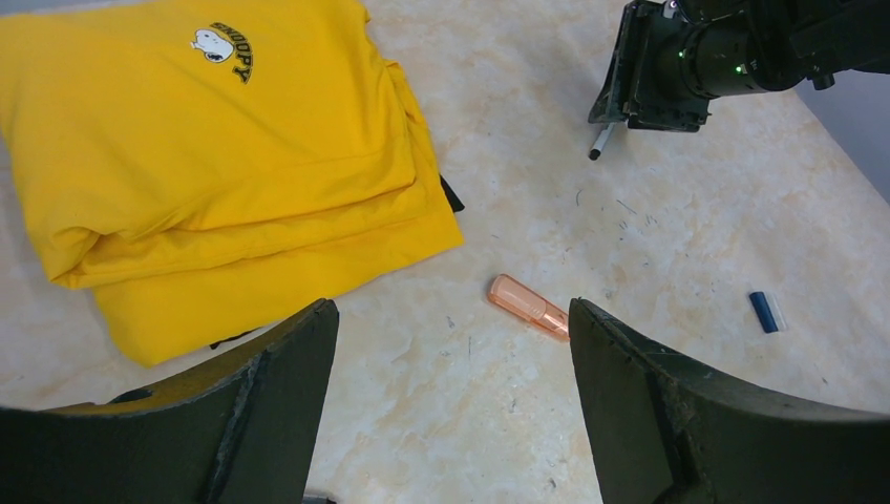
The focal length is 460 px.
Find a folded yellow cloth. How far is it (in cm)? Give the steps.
Location: (210, 158)
Opposite edges: (22, 209), (409, 85)
Span in pixels = sqrt((409 - 22)**2 + (209 - 85)**2) = 406 px
Physical span ~ 29.3 cm
Distance from the camera = focal length * physical span / span in pixels = 460 * 29.3 / 406 = 33.2 cm
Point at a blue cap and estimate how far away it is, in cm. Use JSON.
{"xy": [767, 313], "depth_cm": 45.0}
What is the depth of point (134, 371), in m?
0.301
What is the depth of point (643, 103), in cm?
39.3
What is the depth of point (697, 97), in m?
0.359
